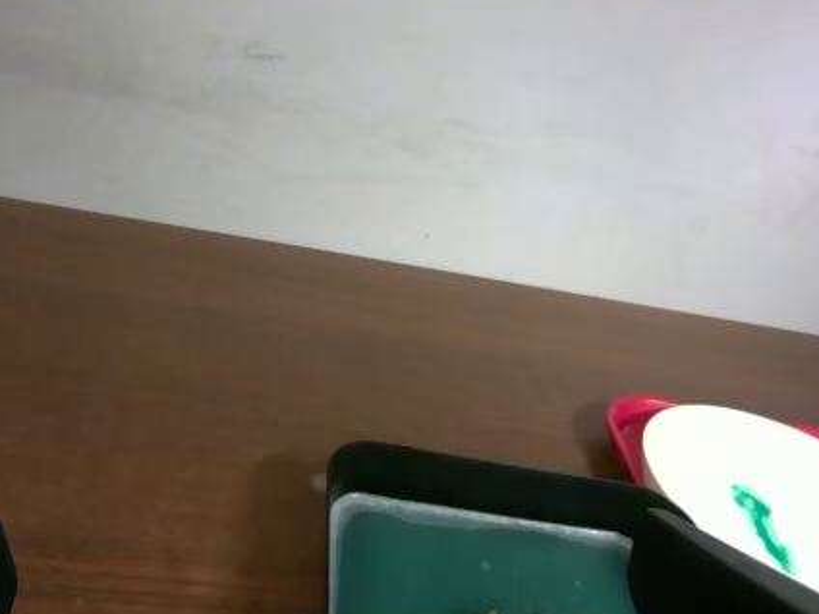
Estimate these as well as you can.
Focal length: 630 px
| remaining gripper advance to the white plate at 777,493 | 25 centimeters |
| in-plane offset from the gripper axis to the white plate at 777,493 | 30 centimeters to the right, 21 centimeters down |
